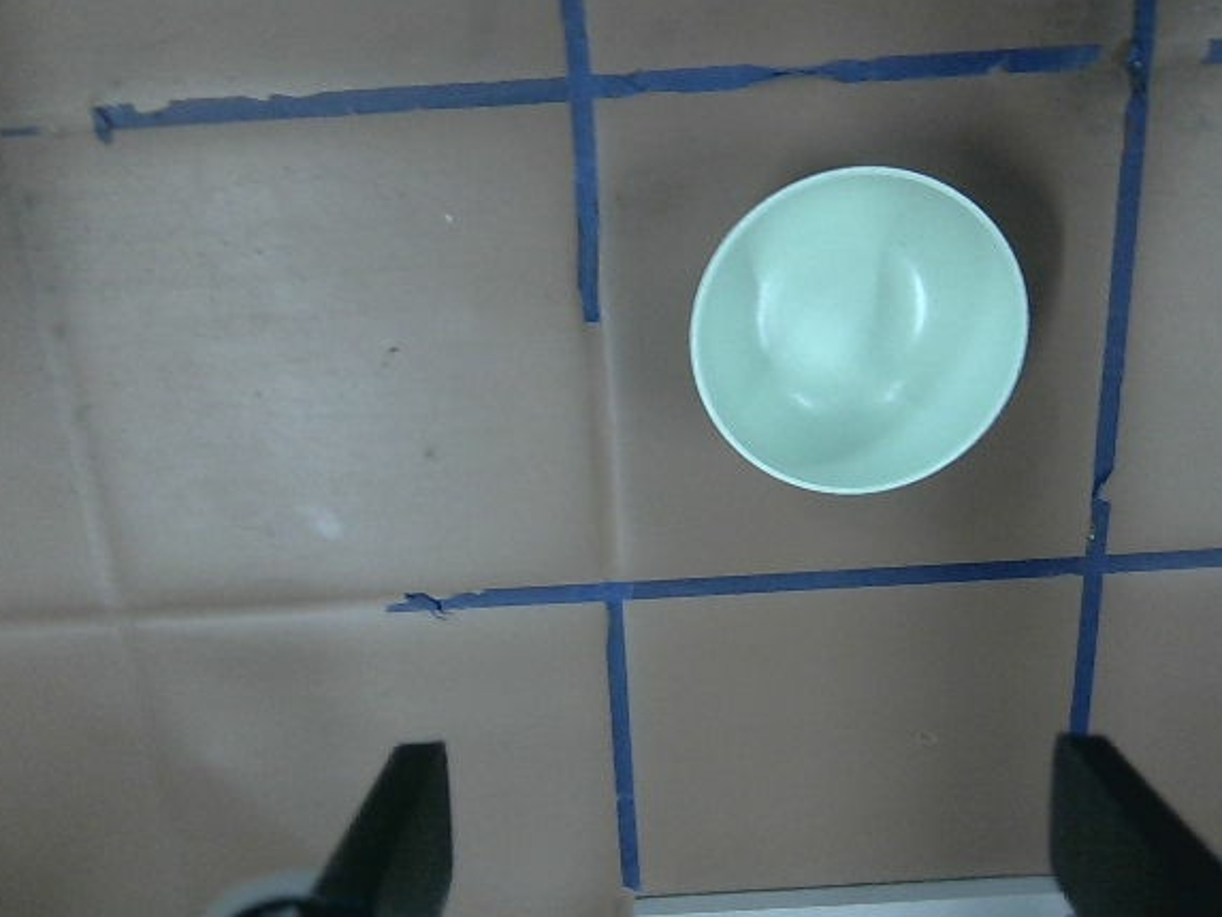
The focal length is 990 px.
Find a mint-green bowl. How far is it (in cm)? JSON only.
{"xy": [860, 318], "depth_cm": 44.8}
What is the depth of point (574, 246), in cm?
43.9
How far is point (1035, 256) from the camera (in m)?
0.444
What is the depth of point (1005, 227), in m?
0.440
